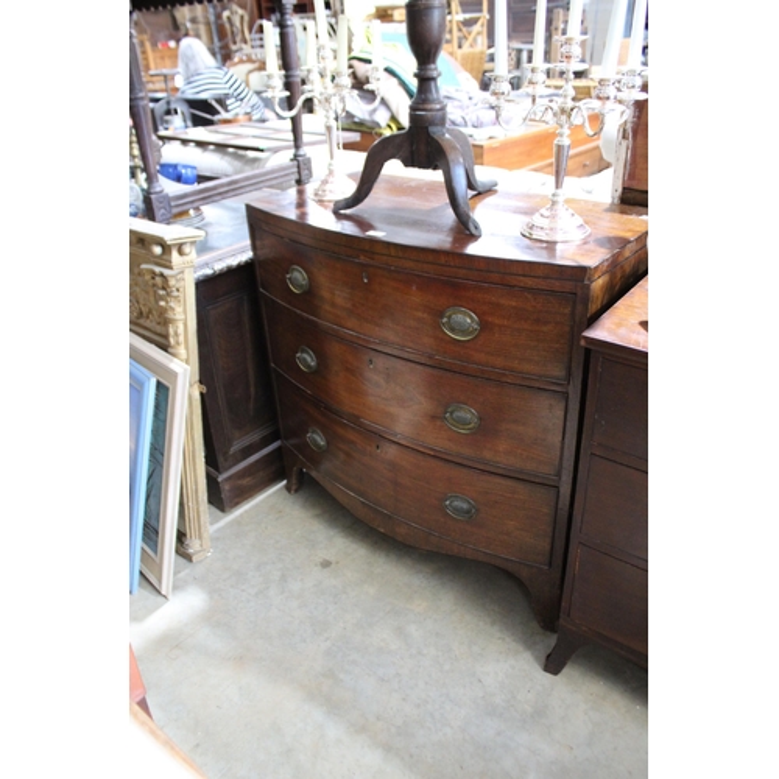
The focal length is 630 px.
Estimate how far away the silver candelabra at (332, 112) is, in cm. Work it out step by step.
Endpoints: (315, 31), (315, 200)
Actual size: about 39.3 cm
Apparent size = 200 - 31 = 169 px
Distance = focal length * actual size / apparent size = 630 * 39.3 / 169 = 146.5 cm
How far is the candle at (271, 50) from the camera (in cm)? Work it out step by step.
Endpoints: (269, 21), (272, 73)
Actual size: about 12.0 cm
Apparent size = sqrt((272 - 269)^2 + (73 - 21)^2) = 52 px
Distance = focal length * actual size / apparent size = 630 * 12.0 / 52 = 145.4 cm
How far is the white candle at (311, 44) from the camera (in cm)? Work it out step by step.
Endpoints: (310, 20), (311, 68)
Actual size: about 11.6 cm
Apparent size = sqrt((311 - 310)^2 + (68 - 20)^2) = 48 px
Distance = focal length * actual size / apparent size = 630 * 11.6 / 48 = 152.2 cm
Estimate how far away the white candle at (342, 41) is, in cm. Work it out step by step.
Endpoints: (342, 14), (342, 74)
Actual size: about 13.0 cm
Apparent size = 74 - 14 = 60 px
Distance = focal length * actual size / apparent size = 630 * 13.0 / 60 = 136.5 cm
